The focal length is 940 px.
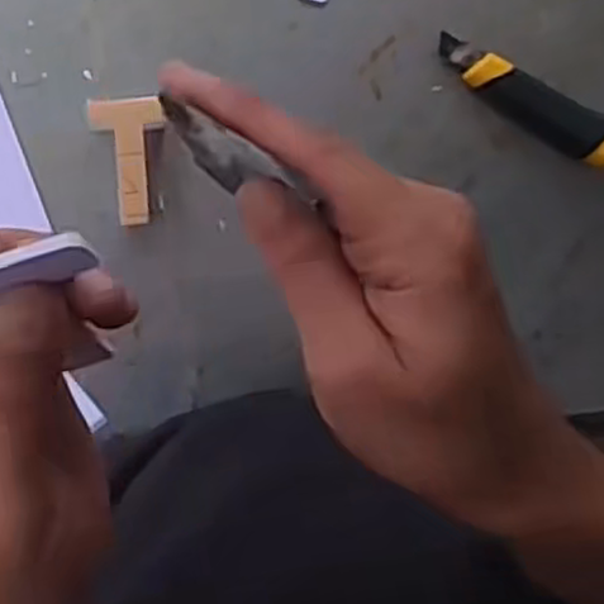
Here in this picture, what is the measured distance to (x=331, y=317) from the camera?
270 millimetres

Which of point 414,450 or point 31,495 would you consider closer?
point 31,495

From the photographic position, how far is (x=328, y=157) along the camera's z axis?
257 millimetres

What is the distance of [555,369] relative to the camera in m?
0.720

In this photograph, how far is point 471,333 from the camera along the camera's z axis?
0.861 feet

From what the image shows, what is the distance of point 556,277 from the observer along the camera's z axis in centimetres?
74.3

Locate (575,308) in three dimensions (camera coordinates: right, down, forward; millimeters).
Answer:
(209, 4, 743)

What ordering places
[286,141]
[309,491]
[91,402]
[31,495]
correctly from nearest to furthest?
[31,495] → [286,141] → [309,491] → [91,402]

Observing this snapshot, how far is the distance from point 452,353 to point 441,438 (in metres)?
0.027

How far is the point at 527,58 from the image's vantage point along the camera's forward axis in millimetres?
712

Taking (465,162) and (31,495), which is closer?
(31,495)

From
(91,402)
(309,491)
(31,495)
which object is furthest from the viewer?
(91,402)

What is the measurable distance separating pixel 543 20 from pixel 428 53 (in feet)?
0.318

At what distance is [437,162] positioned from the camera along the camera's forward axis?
0.695 meters

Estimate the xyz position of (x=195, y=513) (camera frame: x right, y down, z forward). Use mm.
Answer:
(-46, 91, 409)

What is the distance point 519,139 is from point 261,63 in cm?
20.3

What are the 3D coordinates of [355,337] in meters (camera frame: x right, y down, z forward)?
(0.015, 0.010, 0.268)

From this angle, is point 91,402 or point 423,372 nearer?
point 423,372

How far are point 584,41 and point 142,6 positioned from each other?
0.335 m

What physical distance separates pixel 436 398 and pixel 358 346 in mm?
25

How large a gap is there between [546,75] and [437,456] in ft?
1.675

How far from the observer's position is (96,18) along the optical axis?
64.6cm

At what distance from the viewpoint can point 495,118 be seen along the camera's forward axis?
70.7 cm
